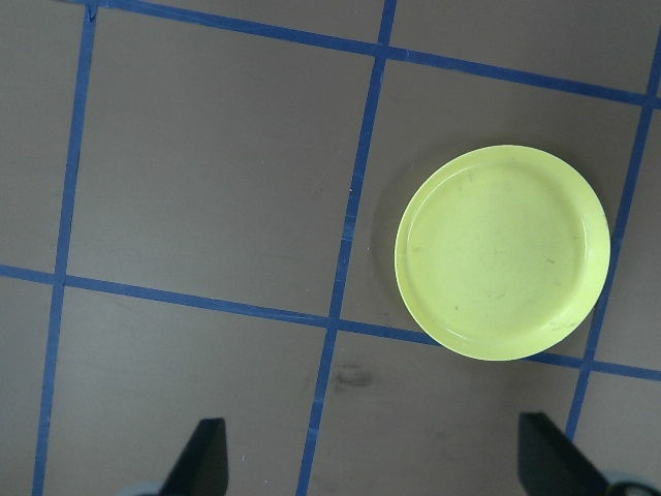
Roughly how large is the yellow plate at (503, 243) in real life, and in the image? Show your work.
Physical span ≈ 18.3 cm
Edge pixels: (501, 146), (501, 359)
Span in the image = 359 - 146 = 213 px
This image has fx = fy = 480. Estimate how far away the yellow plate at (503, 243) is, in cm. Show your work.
Distance = focal length * physical span / span in the image = 480 * 18.3 / 213 = 41.2 cm
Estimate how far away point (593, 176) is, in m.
0.41
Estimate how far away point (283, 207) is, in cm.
41.0
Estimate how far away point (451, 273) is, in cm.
41.5
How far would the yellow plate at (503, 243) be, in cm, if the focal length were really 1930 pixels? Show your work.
Distance = focal length * physical span / span in the image = 1930 * 18.3 / 213 = 165.8 cm
